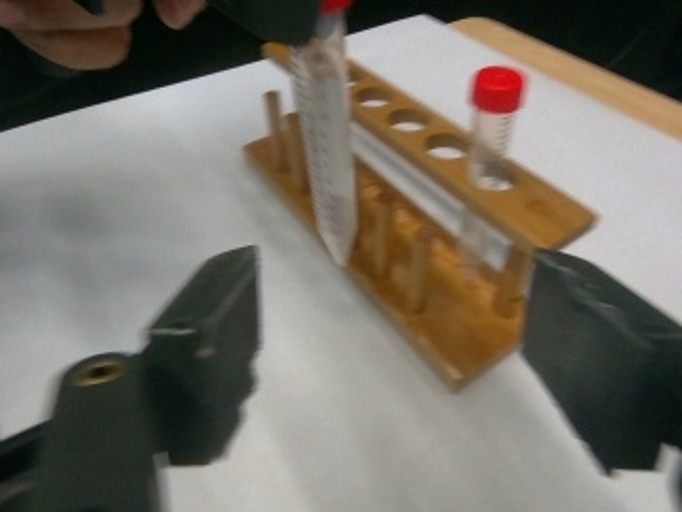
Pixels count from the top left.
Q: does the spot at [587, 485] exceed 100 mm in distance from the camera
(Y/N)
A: Y
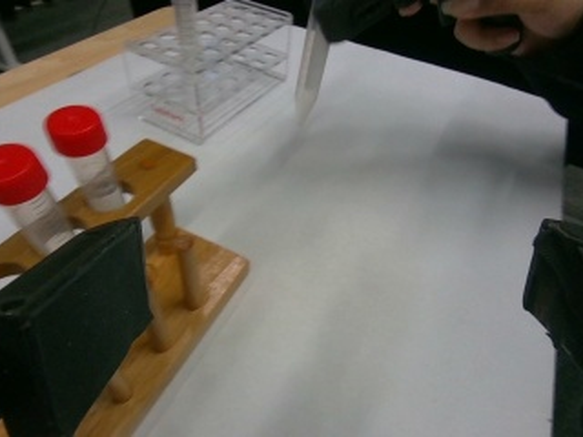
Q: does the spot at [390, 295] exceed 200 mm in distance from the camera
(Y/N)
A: Y
